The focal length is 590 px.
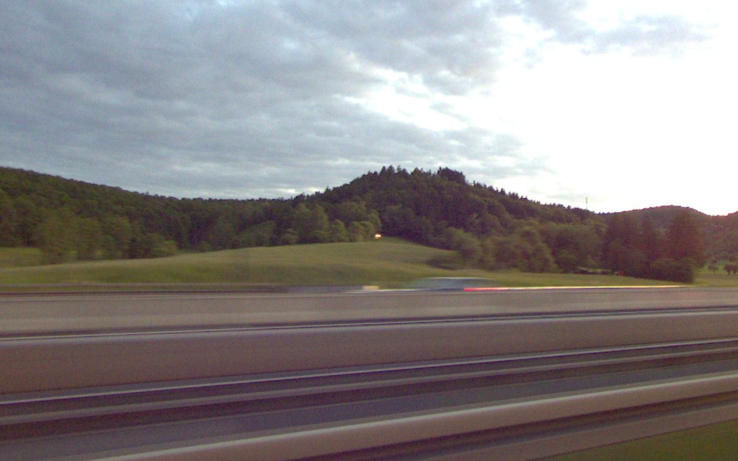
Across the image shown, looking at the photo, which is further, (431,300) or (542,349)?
(431,300)

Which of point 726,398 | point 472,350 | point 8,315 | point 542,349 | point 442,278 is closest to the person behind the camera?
point 472,350

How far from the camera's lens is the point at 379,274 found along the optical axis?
69.1 m

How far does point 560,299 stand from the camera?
24047mm

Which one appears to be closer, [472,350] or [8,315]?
[472,350]

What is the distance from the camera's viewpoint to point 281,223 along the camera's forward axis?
535 centimetres

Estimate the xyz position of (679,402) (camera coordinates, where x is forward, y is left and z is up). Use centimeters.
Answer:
(376, -209, -111)

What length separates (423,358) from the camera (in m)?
3.02

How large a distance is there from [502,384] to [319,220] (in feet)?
9.54

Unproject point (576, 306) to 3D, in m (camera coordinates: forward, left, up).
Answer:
(24.24, -8.83, -3.08)

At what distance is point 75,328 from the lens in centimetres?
1617

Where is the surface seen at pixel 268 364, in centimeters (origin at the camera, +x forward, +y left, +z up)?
(268, 45, -59)

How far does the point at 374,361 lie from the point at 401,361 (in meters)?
0.16

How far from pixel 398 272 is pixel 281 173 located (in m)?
66.3

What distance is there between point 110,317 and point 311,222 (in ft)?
44.1

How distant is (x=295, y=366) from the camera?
2.73 metres

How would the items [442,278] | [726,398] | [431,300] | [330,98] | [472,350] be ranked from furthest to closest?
[442,278]
[431,300]
[330,98]
[726,398]
[472,350]

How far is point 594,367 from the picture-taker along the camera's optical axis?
7130 millimetres

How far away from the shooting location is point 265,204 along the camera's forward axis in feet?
17.8

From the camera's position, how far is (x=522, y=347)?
3.36m

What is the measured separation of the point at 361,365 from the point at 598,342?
5.38 ft

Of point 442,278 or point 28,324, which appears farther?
point 442,278

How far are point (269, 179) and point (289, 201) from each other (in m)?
0.28
